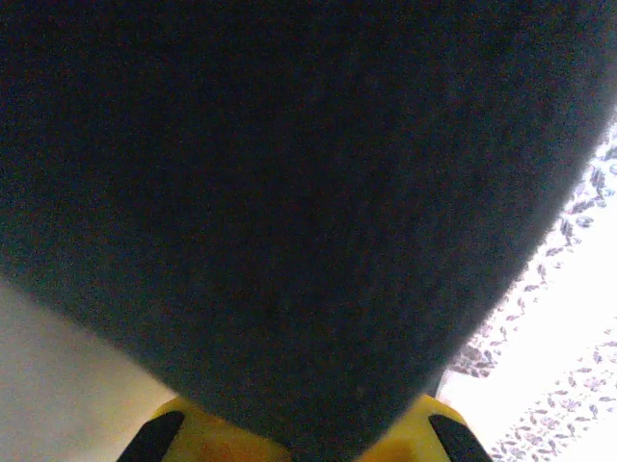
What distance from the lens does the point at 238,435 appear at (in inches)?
2.32

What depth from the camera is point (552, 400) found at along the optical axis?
0.515 meters

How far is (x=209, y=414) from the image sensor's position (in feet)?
0.206

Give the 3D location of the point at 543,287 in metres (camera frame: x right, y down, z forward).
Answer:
(0.275, 0.061, 0.429)

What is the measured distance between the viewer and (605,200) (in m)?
0.343

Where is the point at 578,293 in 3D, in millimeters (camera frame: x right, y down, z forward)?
(301, 64, 408)

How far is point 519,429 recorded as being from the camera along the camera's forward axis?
589 millimetres

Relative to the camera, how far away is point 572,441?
537mm

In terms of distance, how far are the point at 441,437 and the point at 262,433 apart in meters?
0.027

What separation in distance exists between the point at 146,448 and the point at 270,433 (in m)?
0.018

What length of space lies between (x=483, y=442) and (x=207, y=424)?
2.524 ft

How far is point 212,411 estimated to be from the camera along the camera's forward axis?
63mm

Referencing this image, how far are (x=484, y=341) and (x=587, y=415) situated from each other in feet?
0.504

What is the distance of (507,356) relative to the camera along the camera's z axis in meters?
0.519

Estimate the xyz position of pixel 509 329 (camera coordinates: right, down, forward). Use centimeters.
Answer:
(27.0, 12.5, 49.1)

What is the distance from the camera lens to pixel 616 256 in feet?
1.195
